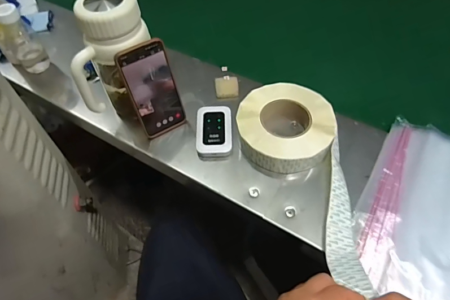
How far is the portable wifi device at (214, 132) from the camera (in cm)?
55.7
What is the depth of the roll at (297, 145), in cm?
48.5
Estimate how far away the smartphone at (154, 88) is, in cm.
53.2
